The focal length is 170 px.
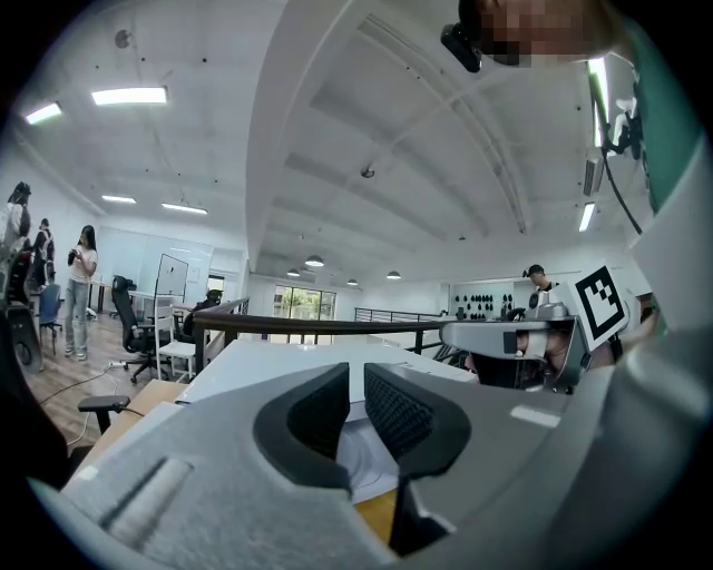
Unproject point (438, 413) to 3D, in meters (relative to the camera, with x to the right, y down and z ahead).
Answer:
(0.032, 0.052, 0.052)

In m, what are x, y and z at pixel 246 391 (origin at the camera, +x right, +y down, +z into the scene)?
(-0.052, 0.052, 0.063)

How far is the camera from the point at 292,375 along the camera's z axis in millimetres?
82

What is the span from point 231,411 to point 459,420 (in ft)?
0.288

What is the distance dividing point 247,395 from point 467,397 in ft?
0.316

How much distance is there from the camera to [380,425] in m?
0.085

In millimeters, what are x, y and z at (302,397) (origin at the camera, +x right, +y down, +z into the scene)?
(-24, 52, 64)

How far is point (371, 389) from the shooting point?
0.313 feet

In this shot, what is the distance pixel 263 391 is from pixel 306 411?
2.2cm

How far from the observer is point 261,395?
6.2 cm

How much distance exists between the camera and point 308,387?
0.238 ft

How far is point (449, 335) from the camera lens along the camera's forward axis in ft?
0.509

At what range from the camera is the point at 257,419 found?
0.047 m

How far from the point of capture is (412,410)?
0.210ft

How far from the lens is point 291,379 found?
79 millimetres
